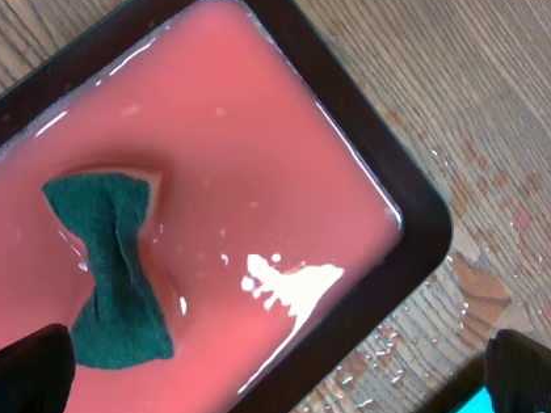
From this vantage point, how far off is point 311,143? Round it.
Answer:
Depth: 23 centimetres.
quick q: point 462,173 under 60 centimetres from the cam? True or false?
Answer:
true
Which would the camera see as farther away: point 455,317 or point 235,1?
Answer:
That's point 455,317.
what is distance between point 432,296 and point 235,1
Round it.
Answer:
Just about 20 centimetres.
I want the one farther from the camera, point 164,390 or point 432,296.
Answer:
Looks like point 432,296.
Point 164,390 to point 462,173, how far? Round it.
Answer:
About 21 centimetres apart.
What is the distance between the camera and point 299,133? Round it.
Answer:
Looks like 23 centimetres.
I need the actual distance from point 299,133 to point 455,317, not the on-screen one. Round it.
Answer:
Best guess: 15 centimetres.
